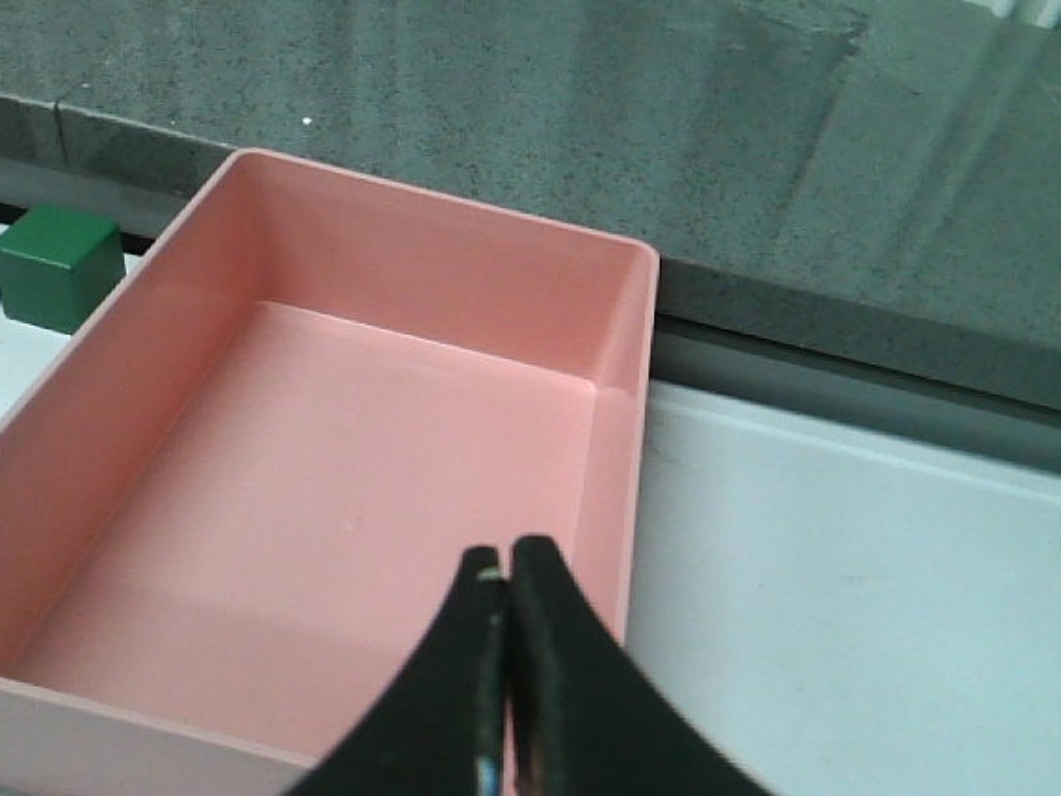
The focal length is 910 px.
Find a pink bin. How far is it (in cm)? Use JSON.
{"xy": [353, 378], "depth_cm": 52.4}
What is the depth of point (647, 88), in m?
0.677
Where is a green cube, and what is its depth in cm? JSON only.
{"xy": [56, 261], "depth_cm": 49.4}
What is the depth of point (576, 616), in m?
0.092
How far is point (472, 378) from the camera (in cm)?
54.2
